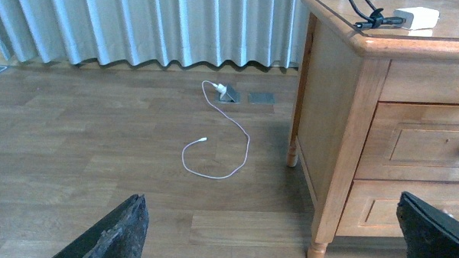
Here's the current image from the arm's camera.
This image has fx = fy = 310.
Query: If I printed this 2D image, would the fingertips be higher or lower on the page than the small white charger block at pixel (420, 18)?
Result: lower
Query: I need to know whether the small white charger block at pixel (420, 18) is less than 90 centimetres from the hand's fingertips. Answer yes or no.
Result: yes
